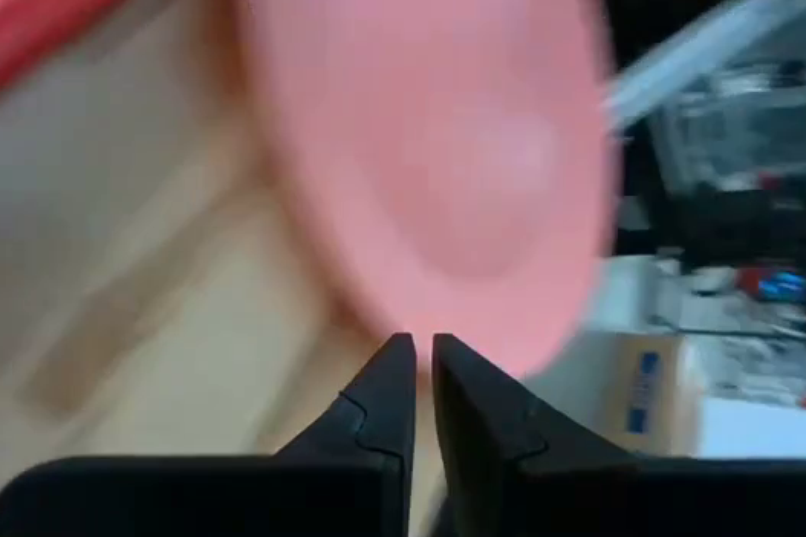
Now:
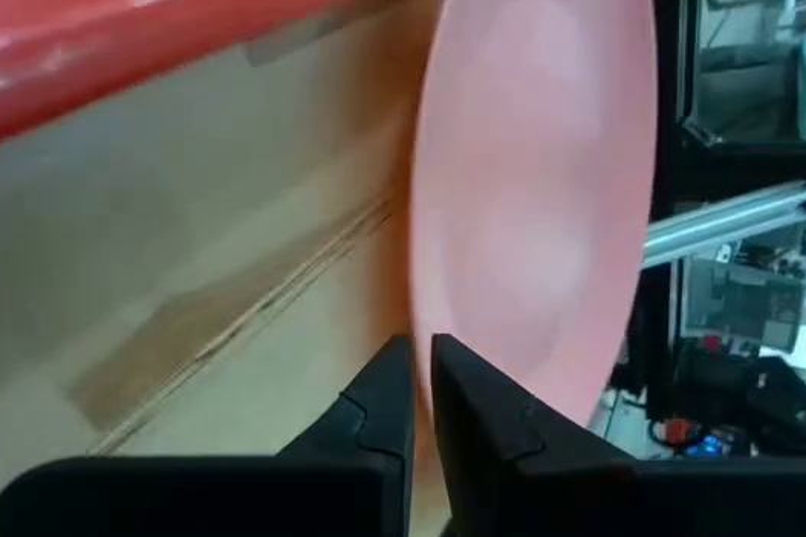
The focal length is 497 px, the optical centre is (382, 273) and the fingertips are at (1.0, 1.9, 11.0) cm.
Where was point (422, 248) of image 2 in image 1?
[334, 193]
